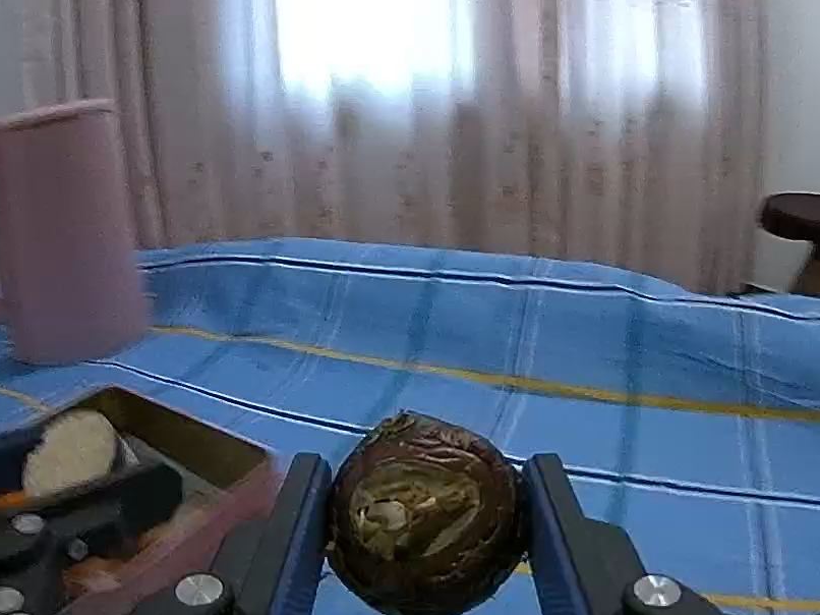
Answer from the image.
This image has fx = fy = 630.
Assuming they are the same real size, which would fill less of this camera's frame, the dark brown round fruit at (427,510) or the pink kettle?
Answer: the pink kettle
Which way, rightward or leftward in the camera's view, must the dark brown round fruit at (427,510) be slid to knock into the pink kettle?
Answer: leftward
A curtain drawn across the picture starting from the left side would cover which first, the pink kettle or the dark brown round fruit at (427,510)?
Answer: the pink kettle
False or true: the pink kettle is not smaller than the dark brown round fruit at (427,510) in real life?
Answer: true
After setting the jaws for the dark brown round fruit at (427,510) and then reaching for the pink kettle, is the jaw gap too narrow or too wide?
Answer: too narrow
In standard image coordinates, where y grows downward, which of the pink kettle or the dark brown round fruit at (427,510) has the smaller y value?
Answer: the pink kettle
